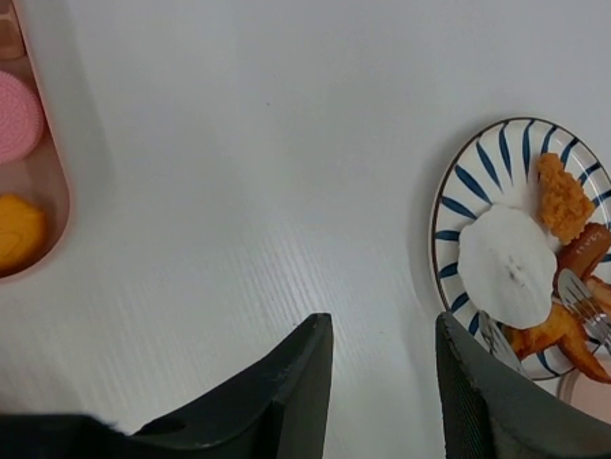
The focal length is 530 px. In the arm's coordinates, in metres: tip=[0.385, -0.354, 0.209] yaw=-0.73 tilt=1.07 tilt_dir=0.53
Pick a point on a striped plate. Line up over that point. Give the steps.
Striped plate: pixel (488, 174)
Going straight down, the gripper lands at: (228, 322)
Error right in the image ≈ 0.189 m
Error up in the image ≈ 0.111 m
Image right, in the arm's axes = (cos(yaw), sin(yaw)) = (cos(-0.73), sin(-0.73)) = (0.745, -0.667)
Image up, in the arm's axes = (-sin(yaw), cos(yaw)) = (0.667, 0.745)
Move = error right × image right + error up × image up = 0.189 × (0.745, -0.667) + 0.111 × (0.667, 0.745) = (0.215, -0.043) m
Goal = tip + move = (0.385, -0.354) + (0.215, -0.043) = (0.600, -0.397) m
Length of the move = √(0.215² + (-0.043)²) = 0.219 m
Lined up before moving (within 0.02 m)? 0.219 ≥ 0.02, so no
